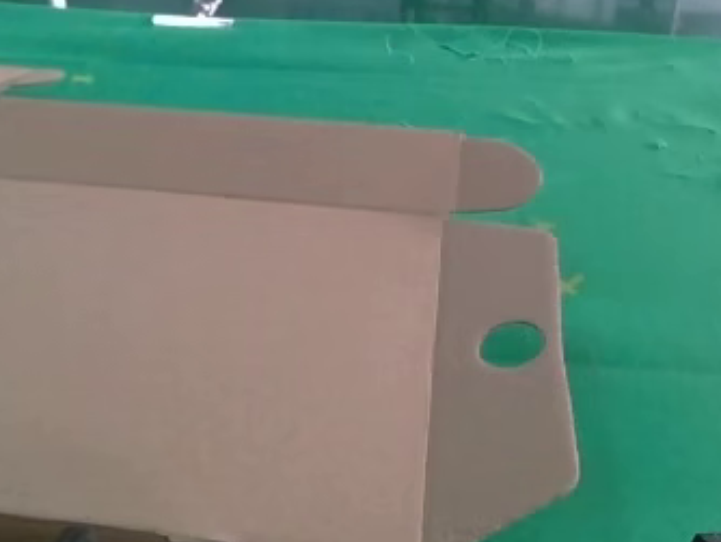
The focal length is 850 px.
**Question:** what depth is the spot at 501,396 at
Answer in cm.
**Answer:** 31.1 cm

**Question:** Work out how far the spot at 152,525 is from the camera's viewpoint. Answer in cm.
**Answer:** 26.9 cm

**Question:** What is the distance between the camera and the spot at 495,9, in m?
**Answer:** 2.587 m

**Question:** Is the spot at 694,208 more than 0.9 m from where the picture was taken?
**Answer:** no

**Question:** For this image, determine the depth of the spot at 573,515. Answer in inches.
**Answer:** 13.2 in

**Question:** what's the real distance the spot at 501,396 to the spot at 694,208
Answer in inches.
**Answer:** 10.0 in

